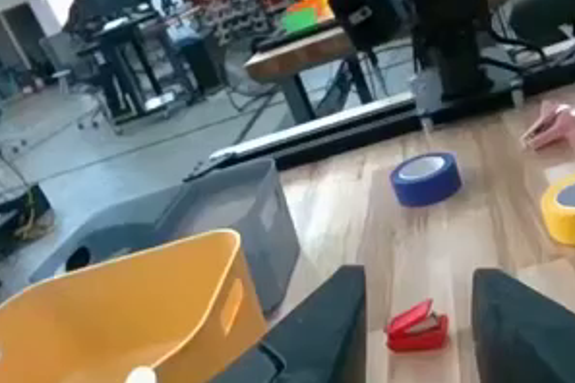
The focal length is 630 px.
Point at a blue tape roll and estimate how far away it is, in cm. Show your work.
Pixel: (426, 182)
Endpoints: (394, 188), (458, 172)
Span in pixels = √((458 − 394)² + (188 − 172)²) = 66 px
True span ≈ 6.0 cm
Depth = focal length × true span ÷ span in pixels = 630 × 6.0 ÷ 66 = 57.3 cm
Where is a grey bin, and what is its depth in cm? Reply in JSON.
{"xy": [173, 211], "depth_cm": 60.1}
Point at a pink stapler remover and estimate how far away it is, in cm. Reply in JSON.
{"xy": [560, 124], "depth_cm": 58.8}
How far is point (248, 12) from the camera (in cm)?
488.3
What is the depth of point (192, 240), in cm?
44.7
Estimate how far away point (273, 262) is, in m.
0.51
